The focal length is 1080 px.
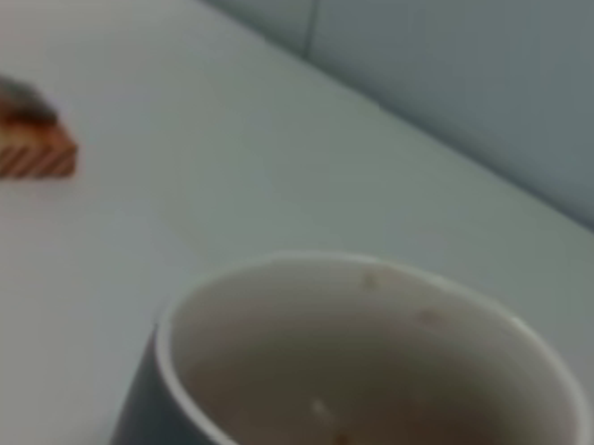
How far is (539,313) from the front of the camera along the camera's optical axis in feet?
1.370

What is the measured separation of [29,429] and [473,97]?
324 mm

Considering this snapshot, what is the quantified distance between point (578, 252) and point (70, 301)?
9.11 inches

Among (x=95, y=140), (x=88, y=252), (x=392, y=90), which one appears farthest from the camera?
(x=392, y=90)

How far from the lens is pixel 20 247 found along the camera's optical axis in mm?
381

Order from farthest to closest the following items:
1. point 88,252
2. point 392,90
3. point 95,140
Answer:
point 392,90 → point 95,140 → point 88,252

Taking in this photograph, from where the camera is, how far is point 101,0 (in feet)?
2.166

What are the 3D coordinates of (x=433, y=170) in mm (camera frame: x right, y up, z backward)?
(67, 25, -529)

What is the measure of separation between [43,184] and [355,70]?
0.242 metres

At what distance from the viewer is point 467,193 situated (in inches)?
20.16

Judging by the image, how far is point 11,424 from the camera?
298 mm

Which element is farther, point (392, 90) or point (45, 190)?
point (392, 90)

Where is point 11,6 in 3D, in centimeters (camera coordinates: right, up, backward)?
(-15.7, 12.0, -61.6)

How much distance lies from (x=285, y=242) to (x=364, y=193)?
0.071 meters

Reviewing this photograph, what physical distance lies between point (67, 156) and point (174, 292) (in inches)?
3.36

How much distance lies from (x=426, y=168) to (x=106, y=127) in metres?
0.154

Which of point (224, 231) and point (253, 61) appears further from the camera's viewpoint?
point (253, 61)

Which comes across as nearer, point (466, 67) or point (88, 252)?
point (88, 252)

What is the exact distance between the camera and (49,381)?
1.044 feet

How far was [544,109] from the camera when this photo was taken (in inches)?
20.38

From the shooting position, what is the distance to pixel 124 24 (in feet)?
2.070

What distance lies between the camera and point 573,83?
502 mm

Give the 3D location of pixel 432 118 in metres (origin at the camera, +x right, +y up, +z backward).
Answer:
(0.072, 0.056, -0.577)
